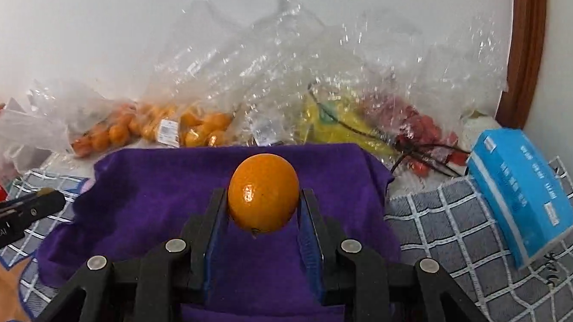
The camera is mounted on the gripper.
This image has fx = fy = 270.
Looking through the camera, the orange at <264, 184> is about 11 centimeters away.
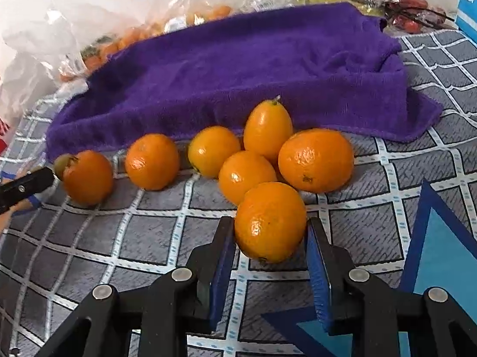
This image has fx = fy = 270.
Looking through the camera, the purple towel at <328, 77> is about 17 centimeters away.
